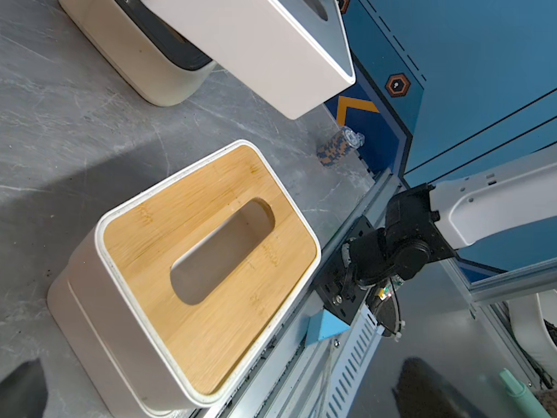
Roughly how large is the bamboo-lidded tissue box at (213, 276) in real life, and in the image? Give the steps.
True size ≈ 20.7 cm
Endpoints: (79, 358), (306, 221)
Apparent size = √((306 − 79)² + (358 − 221)²) = 265 px
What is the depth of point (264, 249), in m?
0.29
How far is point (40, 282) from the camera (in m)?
0.29
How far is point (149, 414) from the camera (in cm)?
24.1
